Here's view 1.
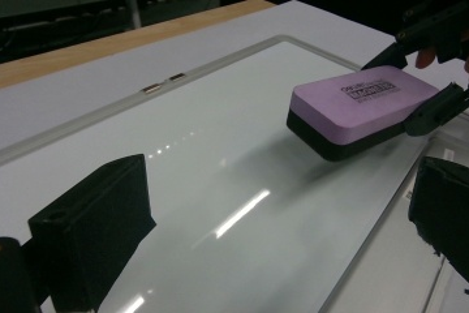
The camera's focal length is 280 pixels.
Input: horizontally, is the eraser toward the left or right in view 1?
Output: right
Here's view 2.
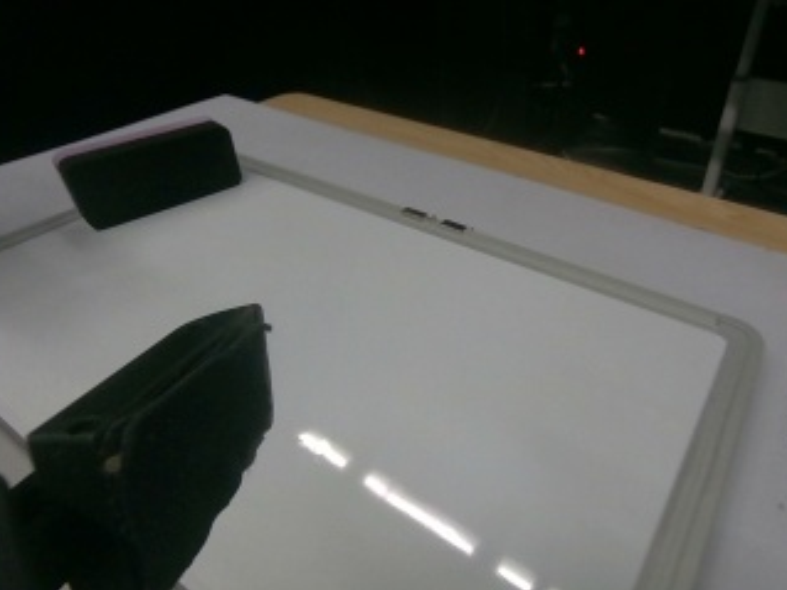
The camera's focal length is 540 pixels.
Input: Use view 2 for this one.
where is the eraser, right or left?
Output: left
